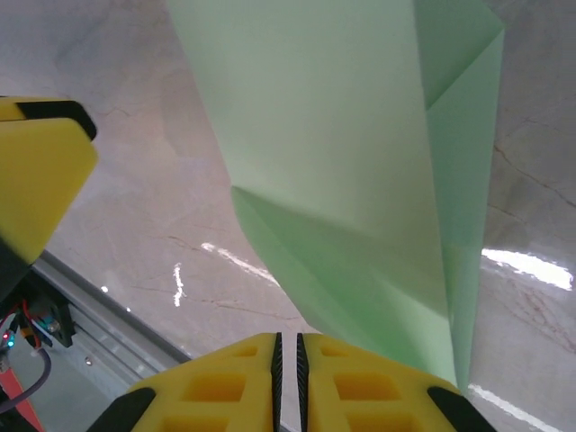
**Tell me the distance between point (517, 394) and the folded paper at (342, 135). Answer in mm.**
roughly 106 mm

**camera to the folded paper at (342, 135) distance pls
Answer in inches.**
roughly 4.6 in

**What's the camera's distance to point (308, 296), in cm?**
roughly 15.4 cm

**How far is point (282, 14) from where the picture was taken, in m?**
roughly 0.112 m

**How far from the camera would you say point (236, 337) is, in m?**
roughly 0.200 m

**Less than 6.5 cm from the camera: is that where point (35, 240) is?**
no

